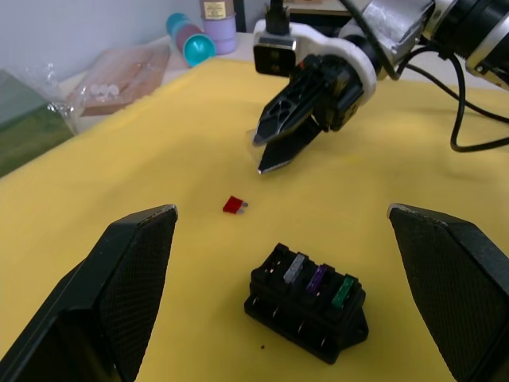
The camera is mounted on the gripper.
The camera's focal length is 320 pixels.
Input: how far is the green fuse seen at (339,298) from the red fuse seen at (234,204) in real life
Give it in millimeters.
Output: About 135 mm
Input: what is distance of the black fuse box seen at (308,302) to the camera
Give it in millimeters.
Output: About 178 mm
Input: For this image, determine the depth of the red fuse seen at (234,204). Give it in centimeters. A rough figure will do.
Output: About 28 cm
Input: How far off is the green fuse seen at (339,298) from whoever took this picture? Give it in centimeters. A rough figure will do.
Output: About 17 cm
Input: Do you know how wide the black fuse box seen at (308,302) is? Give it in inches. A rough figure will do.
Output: About 2 in
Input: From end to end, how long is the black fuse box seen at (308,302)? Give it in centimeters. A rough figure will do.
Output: About 8 cm
